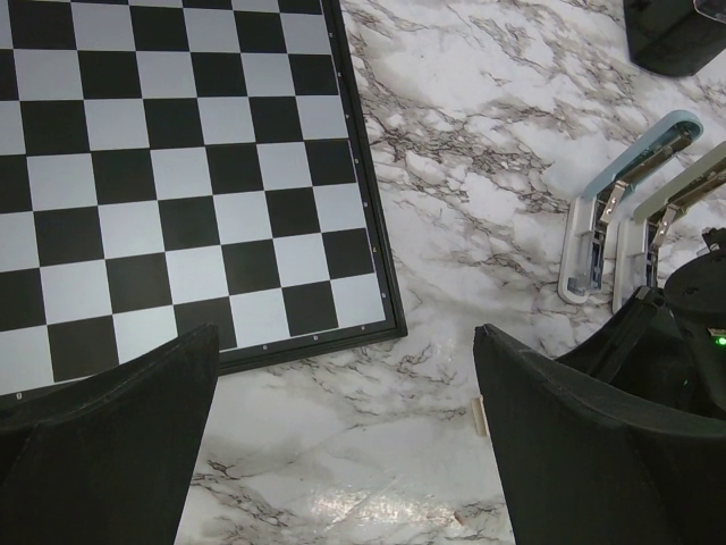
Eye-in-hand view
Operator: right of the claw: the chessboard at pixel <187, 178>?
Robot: No.
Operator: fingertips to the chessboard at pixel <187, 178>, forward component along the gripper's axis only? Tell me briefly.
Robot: 6 inches ahead.
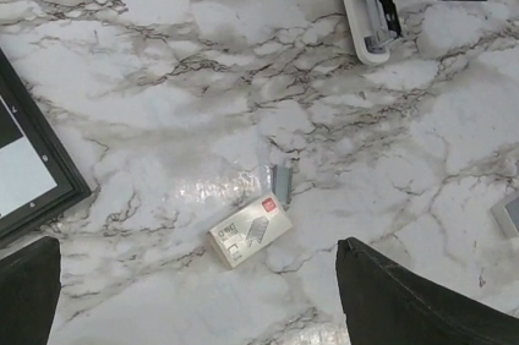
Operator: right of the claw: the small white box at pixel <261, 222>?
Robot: Yes.
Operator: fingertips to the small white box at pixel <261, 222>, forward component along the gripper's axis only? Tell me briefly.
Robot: 4 inches ahead.
